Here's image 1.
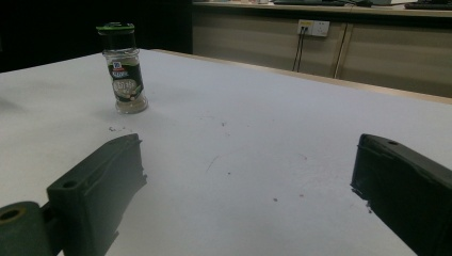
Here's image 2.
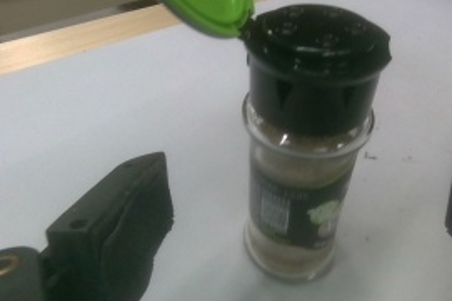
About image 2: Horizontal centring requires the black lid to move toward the left.
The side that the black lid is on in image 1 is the left.
